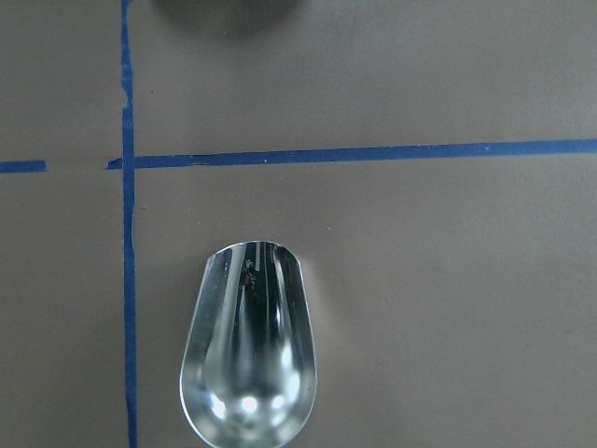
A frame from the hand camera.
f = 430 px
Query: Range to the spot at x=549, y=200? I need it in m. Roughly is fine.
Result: 0.32 metres
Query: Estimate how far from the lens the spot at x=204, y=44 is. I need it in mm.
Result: 349 millimetres
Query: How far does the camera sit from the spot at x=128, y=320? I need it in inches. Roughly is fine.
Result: 14 inches
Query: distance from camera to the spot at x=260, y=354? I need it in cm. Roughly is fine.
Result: 32 centimetres
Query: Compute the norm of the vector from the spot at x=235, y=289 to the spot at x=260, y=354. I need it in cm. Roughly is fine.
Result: 5 centimetres
